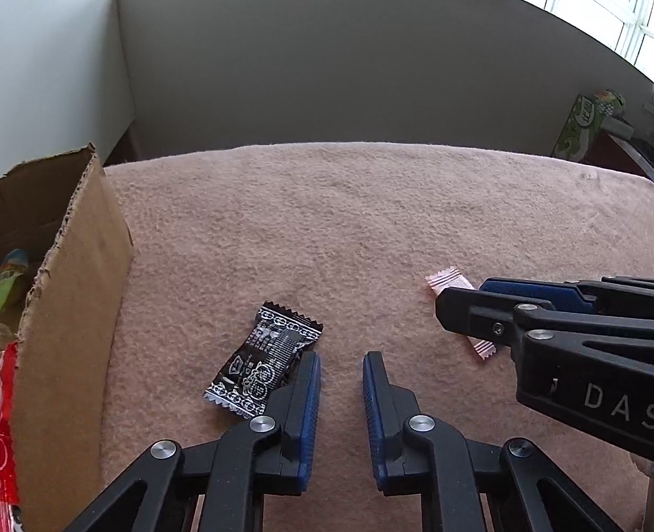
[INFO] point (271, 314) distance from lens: 13.6 centimeters.
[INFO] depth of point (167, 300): 14.0 centimeters.
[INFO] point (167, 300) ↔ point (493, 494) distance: 14.8 centimeters.
